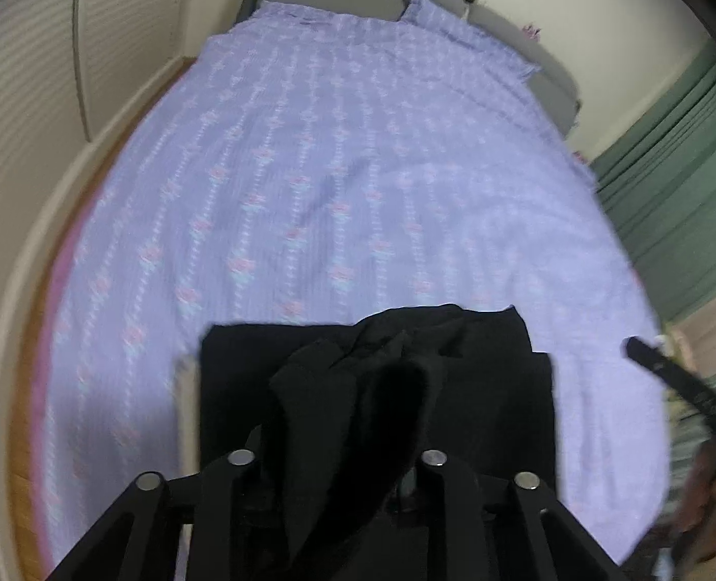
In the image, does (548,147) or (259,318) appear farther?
(548,147)

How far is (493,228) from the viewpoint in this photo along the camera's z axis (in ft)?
1.558

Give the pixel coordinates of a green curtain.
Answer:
(672,178)

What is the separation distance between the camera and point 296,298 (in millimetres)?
290

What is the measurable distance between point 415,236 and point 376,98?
1.241ft

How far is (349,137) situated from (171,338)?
1.254 ft

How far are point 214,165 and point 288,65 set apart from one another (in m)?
0.396

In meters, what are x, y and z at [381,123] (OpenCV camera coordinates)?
(0.046, -0.303, 0.509)

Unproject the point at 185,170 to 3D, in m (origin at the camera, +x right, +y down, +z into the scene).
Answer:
(-0.201, -0.149, 0.313)

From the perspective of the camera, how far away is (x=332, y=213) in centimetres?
35.5

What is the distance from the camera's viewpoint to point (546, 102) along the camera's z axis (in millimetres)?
1260

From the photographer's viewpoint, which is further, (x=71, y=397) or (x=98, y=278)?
(x=98, y=278)

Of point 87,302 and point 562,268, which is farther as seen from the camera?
point 562,268

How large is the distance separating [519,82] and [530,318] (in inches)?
50.70

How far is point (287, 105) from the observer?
44.5 cm

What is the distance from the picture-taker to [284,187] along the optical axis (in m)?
0.350

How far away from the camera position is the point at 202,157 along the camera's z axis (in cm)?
33.1

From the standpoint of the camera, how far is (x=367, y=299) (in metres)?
0.319
